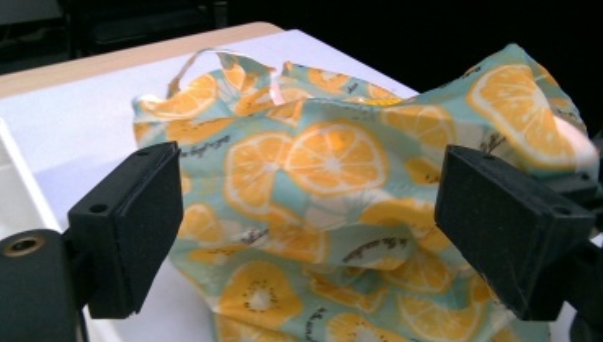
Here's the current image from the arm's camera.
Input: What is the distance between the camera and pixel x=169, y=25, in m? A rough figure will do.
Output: 1.09 meters
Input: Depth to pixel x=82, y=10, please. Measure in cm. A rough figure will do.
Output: 102 centimeters
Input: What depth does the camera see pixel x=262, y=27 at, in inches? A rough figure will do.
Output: 23 inches
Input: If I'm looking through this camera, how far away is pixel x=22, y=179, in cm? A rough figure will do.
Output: 17 centimeters
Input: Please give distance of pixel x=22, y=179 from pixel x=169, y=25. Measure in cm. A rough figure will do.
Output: 107 centimeters
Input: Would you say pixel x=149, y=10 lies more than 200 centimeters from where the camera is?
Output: no
